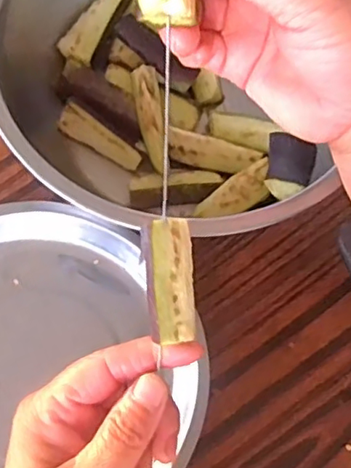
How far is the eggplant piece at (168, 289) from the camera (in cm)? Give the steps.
Edges: (164, 219), (177, 344)
True size ≈ 5.1 cm
Size in pixels = √((177 − 164)² + (344 − 219)²) = 126 px
Focal length ≈ 570 px
Distance from the camera = focal length × true size / size in pixels = 570 × 5.1 / 126 = 23.1 cm
